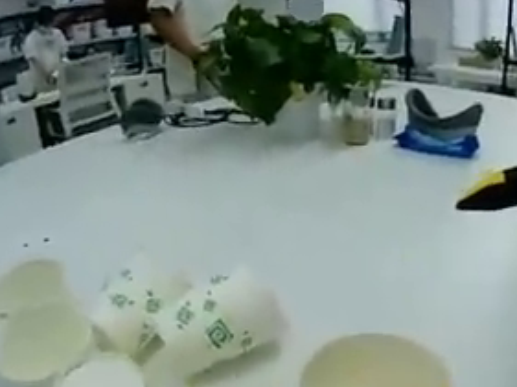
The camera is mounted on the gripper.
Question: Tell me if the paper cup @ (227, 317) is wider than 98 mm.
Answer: No.

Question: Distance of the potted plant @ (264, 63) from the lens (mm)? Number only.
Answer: 695

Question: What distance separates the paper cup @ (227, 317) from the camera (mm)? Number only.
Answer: 263

